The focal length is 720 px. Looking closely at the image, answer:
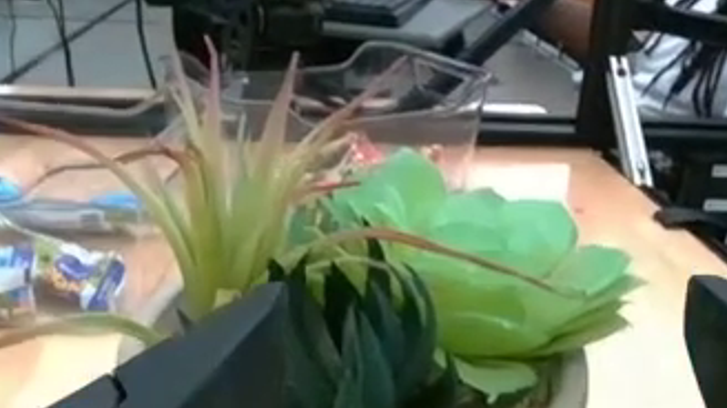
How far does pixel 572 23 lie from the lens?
77.2 cm

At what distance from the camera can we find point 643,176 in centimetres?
69.3

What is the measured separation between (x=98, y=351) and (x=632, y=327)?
0.318 m

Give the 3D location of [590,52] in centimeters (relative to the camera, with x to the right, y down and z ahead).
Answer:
(24.7, -16.5, 75.5)

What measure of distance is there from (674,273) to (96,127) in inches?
21.83

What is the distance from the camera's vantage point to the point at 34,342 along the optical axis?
407 millimetres

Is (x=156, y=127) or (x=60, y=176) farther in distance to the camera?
(x=156, y=127)

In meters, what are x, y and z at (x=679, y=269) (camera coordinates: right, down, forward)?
(0.238, 0.049, 0.524)

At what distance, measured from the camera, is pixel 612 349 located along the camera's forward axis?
16.20 inches

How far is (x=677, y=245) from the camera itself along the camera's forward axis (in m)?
0.566

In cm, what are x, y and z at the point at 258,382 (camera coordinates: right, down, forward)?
(-1.3, 2.2, 9.2)

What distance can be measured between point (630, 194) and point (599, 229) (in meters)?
0.097

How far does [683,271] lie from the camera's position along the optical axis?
0.521 m

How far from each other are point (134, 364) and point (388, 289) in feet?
0.298

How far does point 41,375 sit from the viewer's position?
38.0cm

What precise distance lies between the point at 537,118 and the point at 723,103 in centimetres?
25.1

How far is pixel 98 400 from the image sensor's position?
0.072m

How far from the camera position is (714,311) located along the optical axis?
3.73 inches
